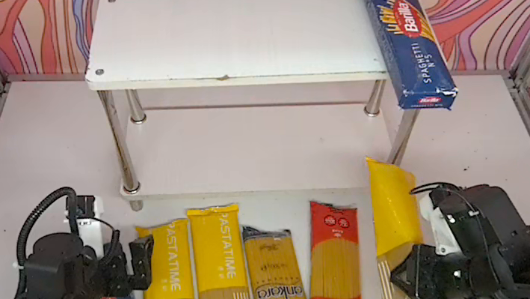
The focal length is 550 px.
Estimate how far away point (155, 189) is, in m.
0.969
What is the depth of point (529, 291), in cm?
50.4
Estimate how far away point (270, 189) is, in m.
0.969
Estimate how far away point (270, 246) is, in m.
0.945
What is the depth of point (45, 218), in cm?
59.5
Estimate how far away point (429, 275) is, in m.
0.651
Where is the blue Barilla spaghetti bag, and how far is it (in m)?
(425, 85), 0.692 m
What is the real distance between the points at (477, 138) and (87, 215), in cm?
81.5
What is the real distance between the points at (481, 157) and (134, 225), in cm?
69.8
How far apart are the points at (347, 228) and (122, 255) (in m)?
0.426
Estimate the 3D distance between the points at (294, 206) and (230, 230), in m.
0.135
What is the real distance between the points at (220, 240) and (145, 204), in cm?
16.6
